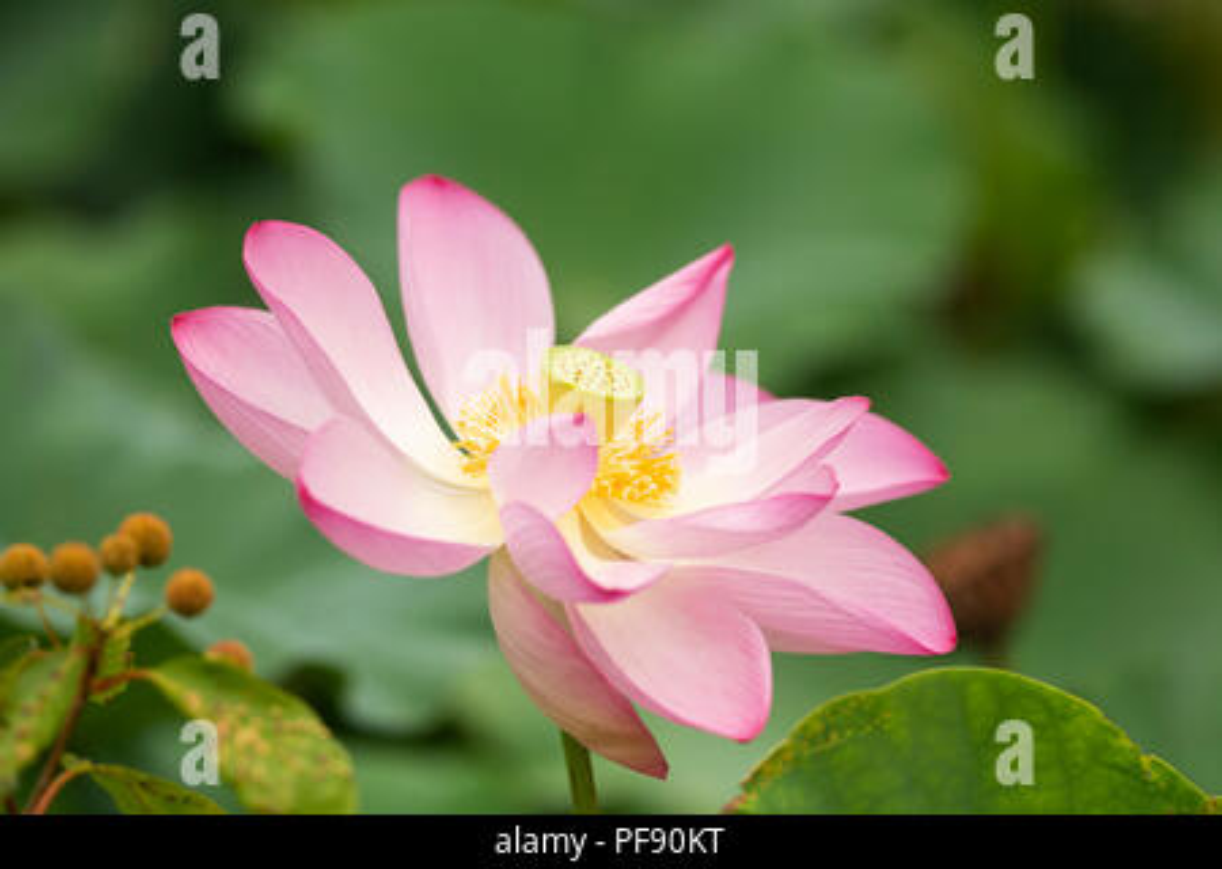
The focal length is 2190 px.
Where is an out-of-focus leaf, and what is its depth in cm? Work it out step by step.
Position in the image: (262, 740)
Opposite edges: (169, 661), (351, 810)
Apparent size = √((351 − 169)² + (810 − 661)²) = 235 px
Physical size ≈ 5.2 cm
Depth = focal length × physical size / apparent size = 2190 × 5.2 / 235 = 48.5 cm
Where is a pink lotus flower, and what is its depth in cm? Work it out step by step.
Position in the image: (571, 482)
Opposite edges: (186, 313), (946, 650)
Apparent size = √((946 − 186)² + (650 − 313)²) = 831 px
Physical size ≈ 20.6 cm
Depth = focal length × physical size / apparent size = 2190 × 20.6 / 831 = 54.3 cm
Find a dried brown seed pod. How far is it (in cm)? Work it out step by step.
Position in the image: (989, 577)
Opposite edges: (968, 642), (1008, 517)
Apparent size = √((1008 − 968)² + (642 − 517)²) = 131 px
Physical size ≈ 4.7 cm
Depth = focal length × physical size / apparent size = 2190 × 4.7 / 131 = 78.6 cm
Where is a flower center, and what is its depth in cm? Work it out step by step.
Position in the image: (596, 397)
Opposite edges: (468, 400), (677, 454)
Apparent size = √((677 − 468)² + (454 − 400)²) = 216 px
Physical size ≈ 5.9 cm
Depth = focal length × physical size / apparent size = 2190 × 5.9 / 216 = 59.8 cm
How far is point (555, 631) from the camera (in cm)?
51.4
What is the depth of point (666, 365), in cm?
60.7
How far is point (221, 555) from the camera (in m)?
0.925
